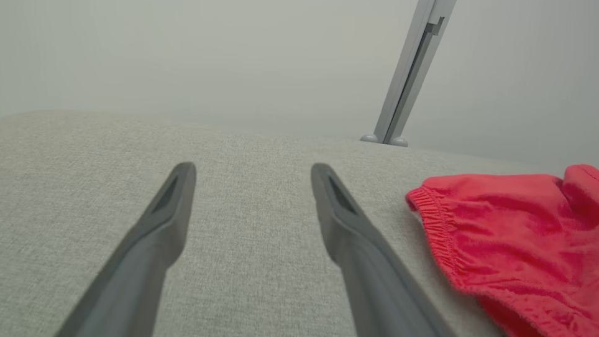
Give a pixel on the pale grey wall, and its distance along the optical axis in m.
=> <176, 29>, 0.578 m
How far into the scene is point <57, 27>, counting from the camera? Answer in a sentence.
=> It's 0.562 m away.
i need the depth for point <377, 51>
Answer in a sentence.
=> The camera is 0.619 m from point <377, 51>.
